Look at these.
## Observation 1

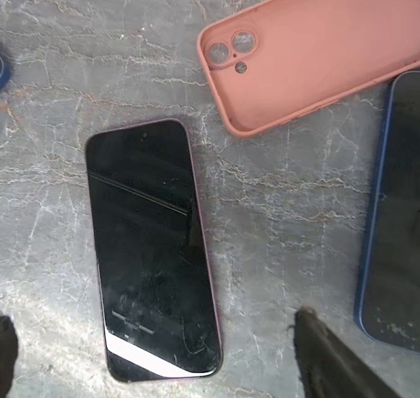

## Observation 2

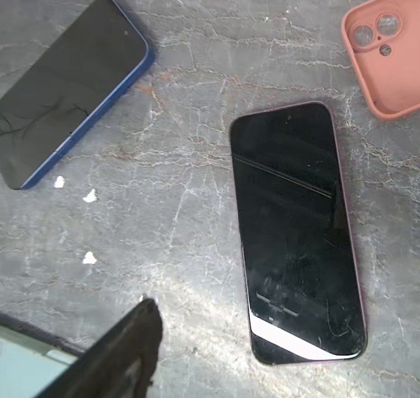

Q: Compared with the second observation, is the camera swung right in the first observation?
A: yes
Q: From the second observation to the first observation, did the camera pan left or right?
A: right
